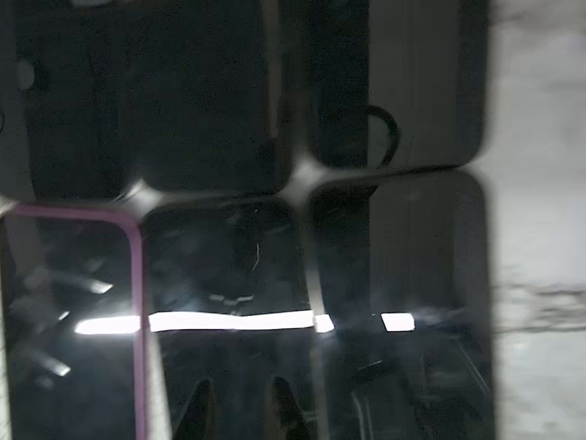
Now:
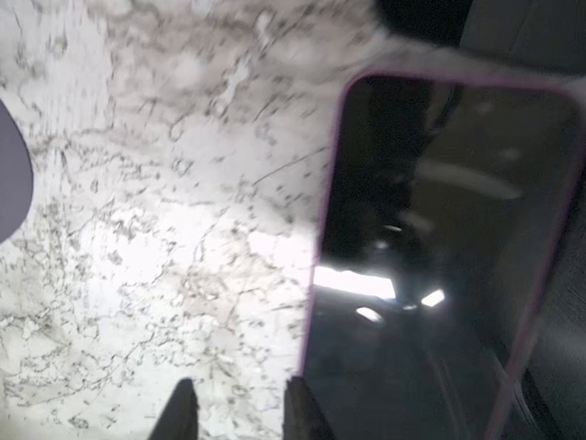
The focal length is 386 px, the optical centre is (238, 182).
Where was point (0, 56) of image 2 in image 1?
out of view
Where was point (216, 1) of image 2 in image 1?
out of view
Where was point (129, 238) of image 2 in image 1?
out of view
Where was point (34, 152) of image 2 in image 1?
out of view
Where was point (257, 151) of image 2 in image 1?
out of view
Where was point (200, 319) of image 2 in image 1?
out of view
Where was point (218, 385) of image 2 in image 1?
out of view
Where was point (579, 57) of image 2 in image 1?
[112, 190]
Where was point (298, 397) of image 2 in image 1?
on the gripper
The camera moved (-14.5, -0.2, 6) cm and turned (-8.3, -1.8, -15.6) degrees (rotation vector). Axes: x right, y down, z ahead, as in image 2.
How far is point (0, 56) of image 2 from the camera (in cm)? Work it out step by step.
Same point in image 1: out of view, so can't triangulate
Depth ≈ 16.0 cm
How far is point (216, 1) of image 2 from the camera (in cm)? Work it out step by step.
Same point in image 1: out of view, so can't triangulate
Depth ≈ 13.6 cm
